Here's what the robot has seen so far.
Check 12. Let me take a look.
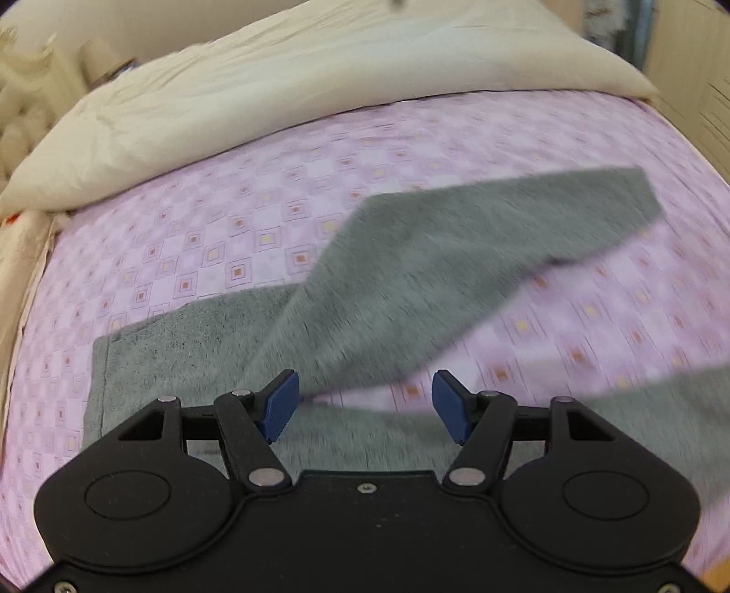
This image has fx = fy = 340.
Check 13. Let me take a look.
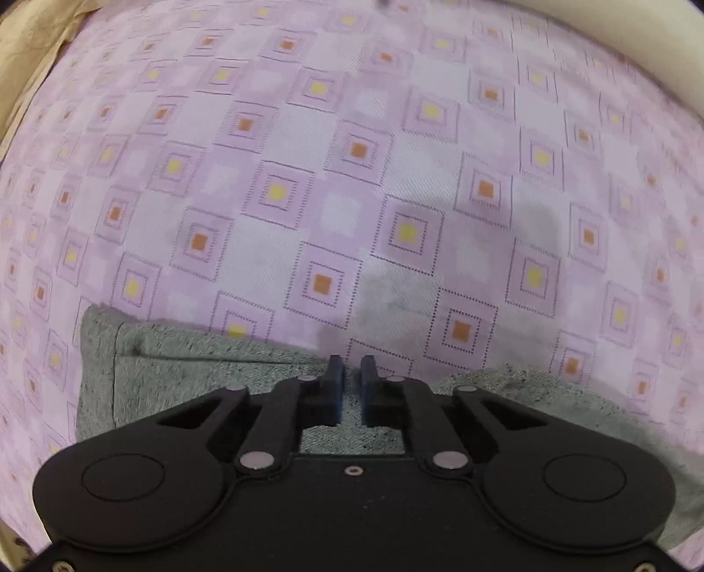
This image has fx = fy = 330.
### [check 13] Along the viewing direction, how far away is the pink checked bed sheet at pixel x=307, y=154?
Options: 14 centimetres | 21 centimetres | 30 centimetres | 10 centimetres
21 centimetres

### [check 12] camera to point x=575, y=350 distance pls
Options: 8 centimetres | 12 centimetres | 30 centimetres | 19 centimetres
30 centimetres

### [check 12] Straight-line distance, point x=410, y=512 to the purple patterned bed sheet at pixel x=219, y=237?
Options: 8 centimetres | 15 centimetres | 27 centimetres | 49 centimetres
49 centimetres

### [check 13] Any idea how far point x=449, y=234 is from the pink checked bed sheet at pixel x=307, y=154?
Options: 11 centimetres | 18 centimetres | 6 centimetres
11 centimetres

